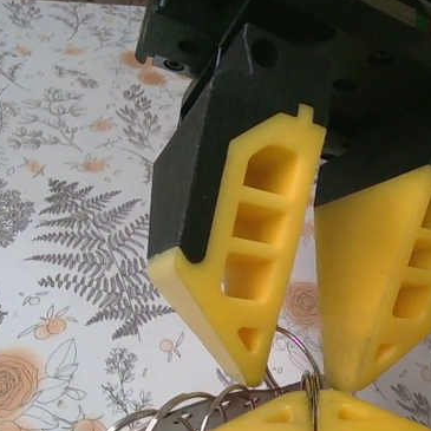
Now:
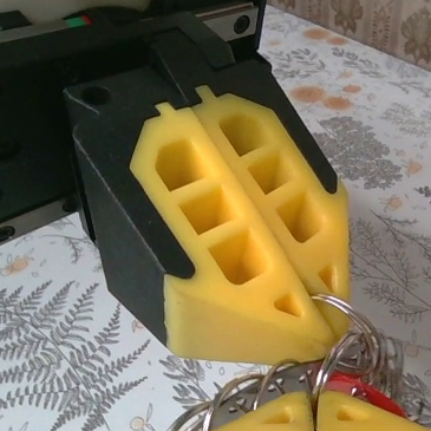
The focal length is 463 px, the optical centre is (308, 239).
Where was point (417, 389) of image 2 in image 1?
[423, 409]
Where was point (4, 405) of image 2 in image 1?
[51, 284]
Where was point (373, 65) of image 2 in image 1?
out of view
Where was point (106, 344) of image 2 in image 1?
hidden
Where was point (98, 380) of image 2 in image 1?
[141, 294]
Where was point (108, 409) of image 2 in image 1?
[143, 322]
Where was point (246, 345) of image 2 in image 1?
moved
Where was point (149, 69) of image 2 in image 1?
moved
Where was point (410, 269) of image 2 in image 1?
out of view
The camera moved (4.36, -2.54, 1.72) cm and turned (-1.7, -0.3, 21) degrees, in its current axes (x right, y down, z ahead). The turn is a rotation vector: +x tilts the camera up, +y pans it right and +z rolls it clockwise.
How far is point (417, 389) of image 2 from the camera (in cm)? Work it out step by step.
Match in image 1: (423, 409)
Lens distortion: small
Corrected for the turn = (423, 409) rotated by (1.7, 0.3, -21) degrees = (475, 342)
Disparity in x = 475 − 417 = 58 px
Pixels from centre = 475 − 308 = 167 px
Depth = (focal length × move right − pixels from centre × move ahead) ÷ disparity = (463 × 4.36 − 167 × 1.72) ÷ 58 = (2018.68 − 287.24) ÷ 58 = 1731.44 ÷ 58 = 29.9 cm
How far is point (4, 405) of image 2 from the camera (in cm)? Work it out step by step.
Match in image 1: (51, 284)
Lens distortion: too large to triangulate
Depth by eye ≈ 28.4 cm
